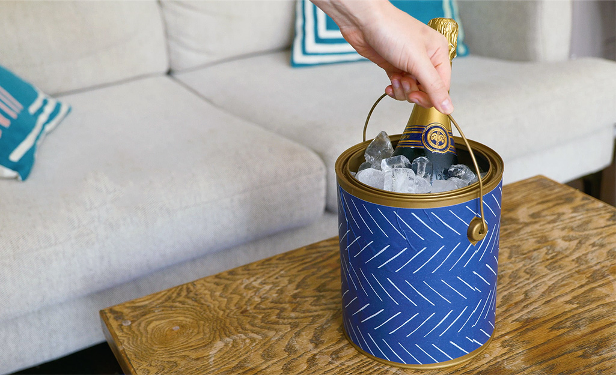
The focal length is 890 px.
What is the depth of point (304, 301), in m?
1.009
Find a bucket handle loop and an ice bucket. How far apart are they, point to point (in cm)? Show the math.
Bucket handle loop: pixel (475, 222), depth ≈ 83.4 cm
Ice bucket: pixel (419, 264), depth ≈ 84.5 cm
Offset in the image plane ≈ 6.6 cm
Depth offset = 84.5 − 83.4 = 1.1 cm
Distance = √(offset in the image plane² + depth offset²) = √(6.6² + 1.1²) = 6.7 cm
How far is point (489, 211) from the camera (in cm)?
84.8
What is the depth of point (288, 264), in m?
1.080
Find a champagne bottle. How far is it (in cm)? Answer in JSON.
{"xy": [432, 120], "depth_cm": 97.6}
